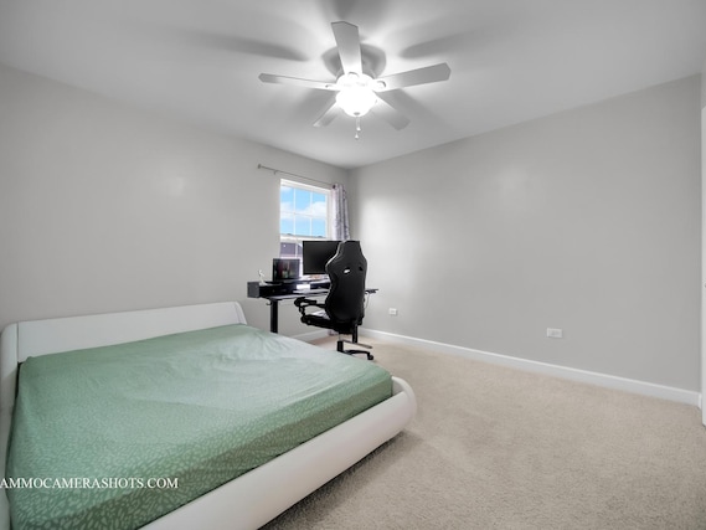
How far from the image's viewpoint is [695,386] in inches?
90.6

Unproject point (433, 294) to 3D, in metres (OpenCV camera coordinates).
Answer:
(1.06, 0.39, 3.93)

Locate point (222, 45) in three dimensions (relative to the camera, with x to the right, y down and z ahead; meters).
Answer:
(-0.87, -1.49, 2.11)

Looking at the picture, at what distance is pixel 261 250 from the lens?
391 cm

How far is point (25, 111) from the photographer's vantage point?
8.12 ft

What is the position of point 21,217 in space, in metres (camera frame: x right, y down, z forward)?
(-2.52, -0.36, 2.45)

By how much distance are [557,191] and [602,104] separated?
81 cm

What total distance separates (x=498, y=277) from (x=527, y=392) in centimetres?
125

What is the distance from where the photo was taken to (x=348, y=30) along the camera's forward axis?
1.67 m

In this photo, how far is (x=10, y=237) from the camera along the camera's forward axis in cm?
240

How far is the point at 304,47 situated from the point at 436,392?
284 centimetres

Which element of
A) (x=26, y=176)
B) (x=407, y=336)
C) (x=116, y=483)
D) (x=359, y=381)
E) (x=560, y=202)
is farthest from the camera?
(x=407, y=336)

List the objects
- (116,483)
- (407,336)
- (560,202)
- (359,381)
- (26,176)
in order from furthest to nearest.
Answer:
(407,336) > (560,202) > (26,176) > (359,381) > (116,483)

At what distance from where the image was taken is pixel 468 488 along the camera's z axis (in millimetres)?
1500

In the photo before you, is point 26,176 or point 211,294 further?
point 211,294

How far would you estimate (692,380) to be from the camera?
2.31 meters

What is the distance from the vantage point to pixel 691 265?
233cm

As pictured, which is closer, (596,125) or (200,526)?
(200,526)

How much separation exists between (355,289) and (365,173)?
235 centimetres

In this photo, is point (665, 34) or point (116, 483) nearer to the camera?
point (116, 483)

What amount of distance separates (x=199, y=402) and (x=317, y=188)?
3.56 m

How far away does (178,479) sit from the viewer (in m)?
1.06

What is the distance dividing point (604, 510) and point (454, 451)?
70 centimetres
